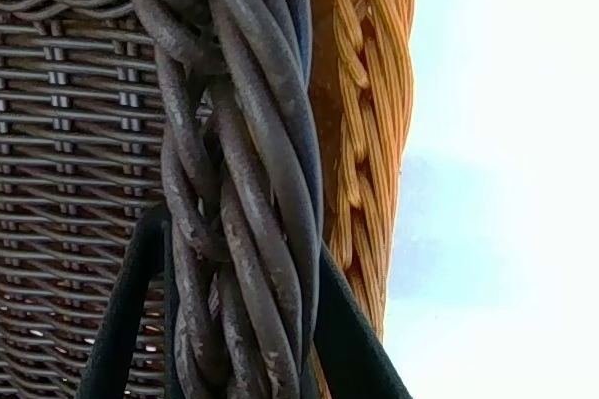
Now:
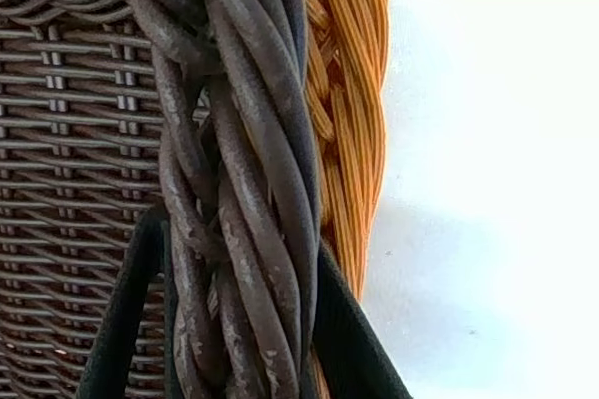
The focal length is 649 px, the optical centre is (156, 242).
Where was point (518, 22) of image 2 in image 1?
out of view
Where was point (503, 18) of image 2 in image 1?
out of view
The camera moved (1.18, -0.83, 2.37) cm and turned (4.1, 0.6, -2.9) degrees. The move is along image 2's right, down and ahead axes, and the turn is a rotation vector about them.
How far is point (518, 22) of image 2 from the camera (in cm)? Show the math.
Match in image 1: out of view, so can't triangulate
Depth ≈ 20.8 cm
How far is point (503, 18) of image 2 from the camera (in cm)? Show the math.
Match in image 1: out of view, so can't triangulate
Depth ≈ 21.0 cm
